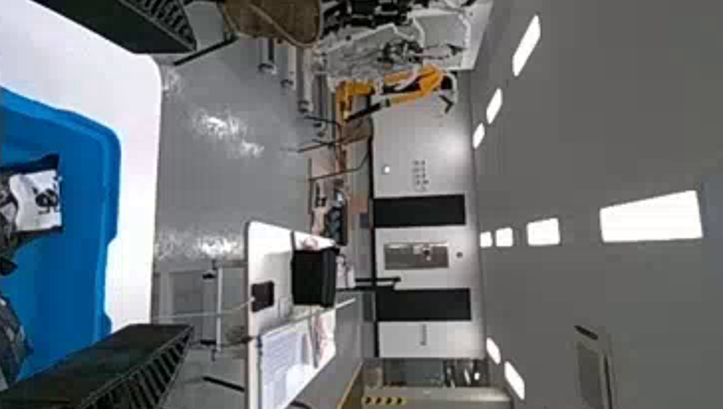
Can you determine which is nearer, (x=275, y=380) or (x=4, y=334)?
(x=4, y=334)

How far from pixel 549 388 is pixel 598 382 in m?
1.520

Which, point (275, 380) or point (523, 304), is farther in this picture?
point (523, 304)

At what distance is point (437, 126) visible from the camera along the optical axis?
9.300 metres

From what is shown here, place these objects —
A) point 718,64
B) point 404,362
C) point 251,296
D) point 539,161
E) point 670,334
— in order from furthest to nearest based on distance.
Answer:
point 404,362, point 539,161, point 670,334, point 718,64, point 251,296

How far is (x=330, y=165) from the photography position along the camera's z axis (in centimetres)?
561.2

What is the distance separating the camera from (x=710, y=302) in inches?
91.27

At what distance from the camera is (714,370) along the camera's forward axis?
2335mm

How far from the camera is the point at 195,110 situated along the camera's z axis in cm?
241.1

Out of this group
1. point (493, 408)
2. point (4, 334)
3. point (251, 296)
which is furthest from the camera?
point (493, 408)

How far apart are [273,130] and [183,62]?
4.821ft

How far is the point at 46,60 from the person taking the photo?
0.493 meters

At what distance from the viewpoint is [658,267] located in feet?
9.114

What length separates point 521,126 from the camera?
5719mm

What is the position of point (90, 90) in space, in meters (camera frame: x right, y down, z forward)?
(-0.357, -0.151, 0.556)

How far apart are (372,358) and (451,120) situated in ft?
17.377

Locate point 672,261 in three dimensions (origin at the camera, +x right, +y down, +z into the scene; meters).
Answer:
(1.906, 0.347, 2.632)

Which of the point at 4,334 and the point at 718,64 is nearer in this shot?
the point at 4,334

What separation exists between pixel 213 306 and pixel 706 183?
273.5 centimetres

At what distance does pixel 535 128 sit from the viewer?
16.919 feet

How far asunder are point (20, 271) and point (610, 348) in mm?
4039

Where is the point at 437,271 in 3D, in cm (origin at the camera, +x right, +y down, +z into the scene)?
(159.0, 138.1, 901.3)

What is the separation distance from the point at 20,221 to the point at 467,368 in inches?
366.96
